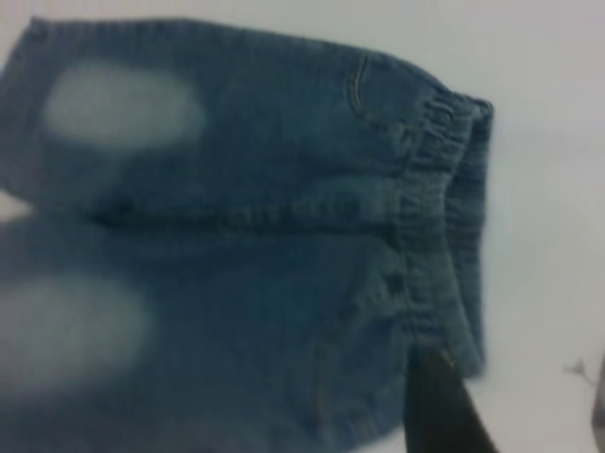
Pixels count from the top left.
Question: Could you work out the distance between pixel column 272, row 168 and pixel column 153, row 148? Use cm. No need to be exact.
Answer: 12 centimetres.

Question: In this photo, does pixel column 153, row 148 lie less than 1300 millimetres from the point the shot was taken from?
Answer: Yes.

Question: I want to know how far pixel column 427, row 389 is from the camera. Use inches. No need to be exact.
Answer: 4 inches.

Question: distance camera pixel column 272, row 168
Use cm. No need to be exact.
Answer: 50 centimetres.

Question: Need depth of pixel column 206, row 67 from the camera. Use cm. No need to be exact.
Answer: 57 centimetres.

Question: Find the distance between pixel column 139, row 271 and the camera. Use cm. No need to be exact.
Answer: 48 centimetres.

